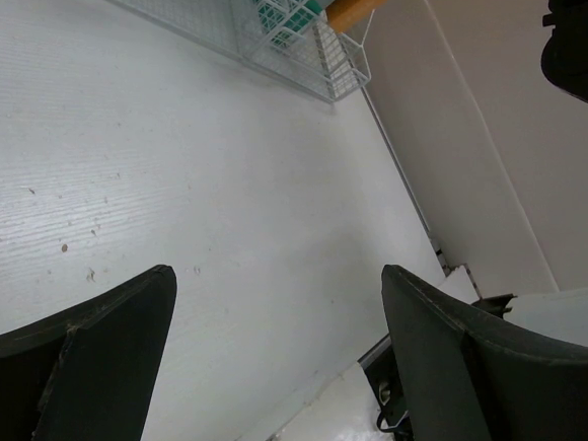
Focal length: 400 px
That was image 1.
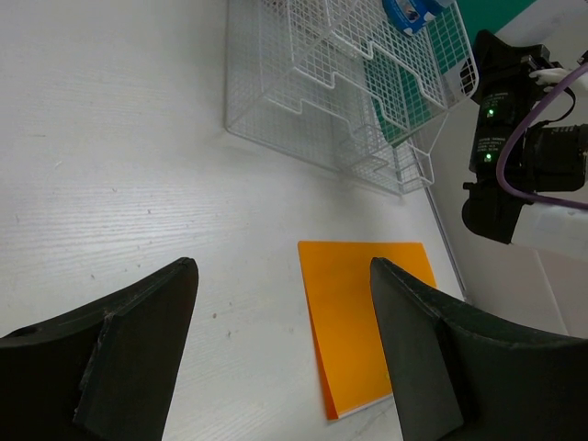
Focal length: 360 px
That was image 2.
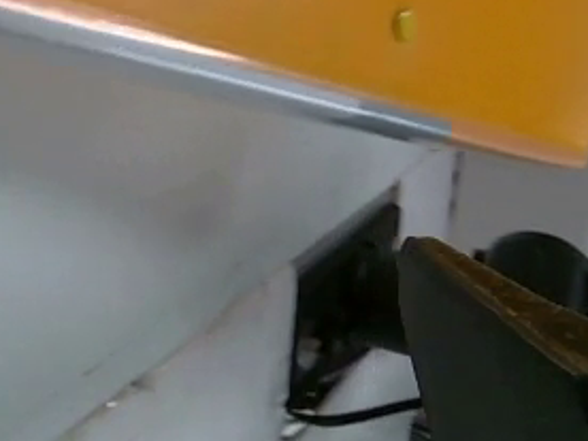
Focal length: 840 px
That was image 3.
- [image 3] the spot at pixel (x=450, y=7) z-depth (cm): 20.8
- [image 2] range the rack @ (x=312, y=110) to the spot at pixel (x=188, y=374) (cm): 46.5
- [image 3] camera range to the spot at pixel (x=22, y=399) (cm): 24.4
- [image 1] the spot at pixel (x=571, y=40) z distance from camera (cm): 34.4
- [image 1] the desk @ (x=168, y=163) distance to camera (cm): 37.5
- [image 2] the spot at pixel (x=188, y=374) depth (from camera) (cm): 36.7
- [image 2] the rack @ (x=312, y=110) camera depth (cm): 63.3
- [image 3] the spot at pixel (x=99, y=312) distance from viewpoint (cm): 27.6
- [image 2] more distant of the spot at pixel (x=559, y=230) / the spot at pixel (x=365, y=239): spot at pixel (x=365, y=239)
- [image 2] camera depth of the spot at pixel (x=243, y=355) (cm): 41.2
